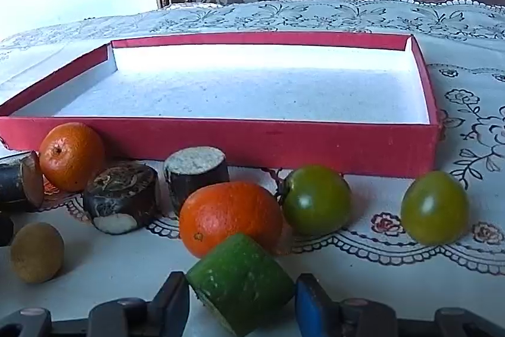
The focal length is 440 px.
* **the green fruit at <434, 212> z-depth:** 18.2 centimetres
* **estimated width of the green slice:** 2.5 centimetres
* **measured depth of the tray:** 32.9 centimetres
